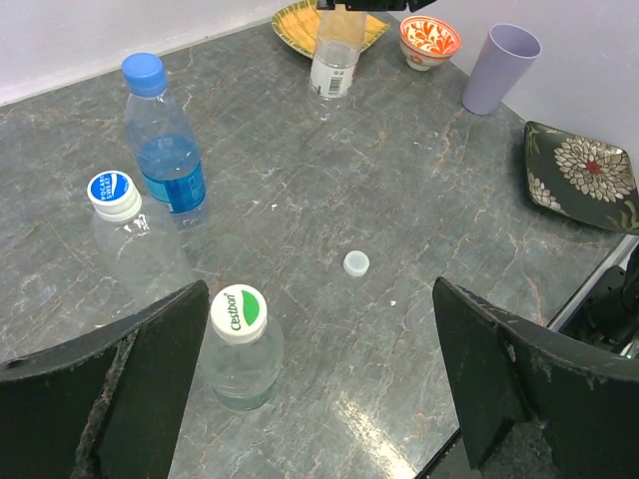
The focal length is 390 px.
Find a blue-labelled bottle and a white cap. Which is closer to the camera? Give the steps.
Blue-labelled bottle: pixel (161, 135), depth ≈ 35.9 cm
White cap: pixel (238, 308), depth ≈ 22.2 cm
Depths: 22.2 < 35.9
Closer to the camera: white cap
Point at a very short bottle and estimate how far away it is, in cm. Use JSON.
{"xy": [243, 343], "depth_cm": 22.3}
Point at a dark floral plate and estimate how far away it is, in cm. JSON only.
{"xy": [580, 177], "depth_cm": 64.9}
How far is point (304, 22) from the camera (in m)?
0.731
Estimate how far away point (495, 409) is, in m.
0.098
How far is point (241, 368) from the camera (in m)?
0.253
